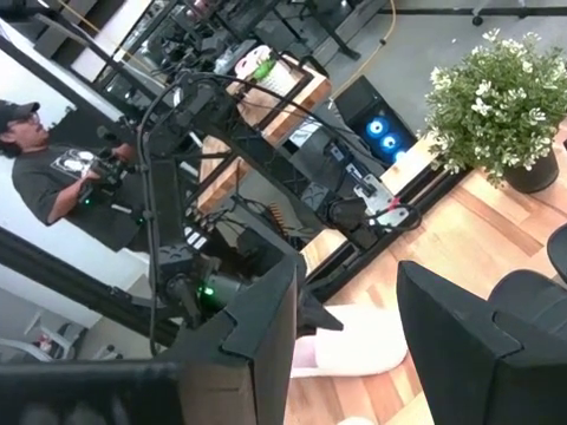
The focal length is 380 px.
The depth of the spot at [82, 338] is 3859mm.
The spot at [304, 325] has a depth from the camera of 542mm.
Measured from the camera, the spot at [273, 106] is 1736mm away.
From the camera, the spot at [255, 197] is more distant than the spot at [559, 237] by 1461mm.
Of the spot at [519, 73] and the spot at [415, 316], the one sitting further away is the spot at [519, 73].
